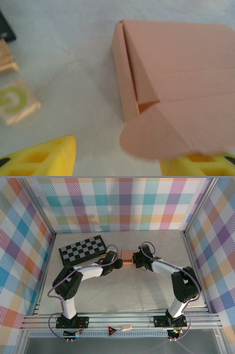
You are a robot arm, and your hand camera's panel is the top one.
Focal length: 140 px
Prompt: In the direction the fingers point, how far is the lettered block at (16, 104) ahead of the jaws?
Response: About 37 millimeters

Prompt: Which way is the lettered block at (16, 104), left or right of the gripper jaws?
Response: Left

